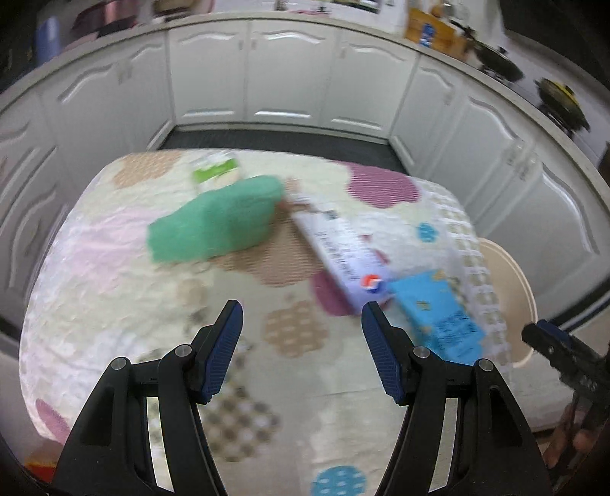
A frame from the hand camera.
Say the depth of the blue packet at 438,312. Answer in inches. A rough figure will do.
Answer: 7 in from the camera.
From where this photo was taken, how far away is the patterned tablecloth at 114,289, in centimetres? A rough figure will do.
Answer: About 17 cm.
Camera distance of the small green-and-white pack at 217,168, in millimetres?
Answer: Somewhere near 245 mm.
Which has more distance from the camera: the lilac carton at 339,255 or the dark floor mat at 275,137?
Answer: The dark floor mat is more distant.
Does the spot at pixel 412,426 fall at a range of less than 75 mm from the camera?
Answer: Yes
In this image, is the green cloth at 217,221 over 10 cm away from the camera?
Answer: Yes
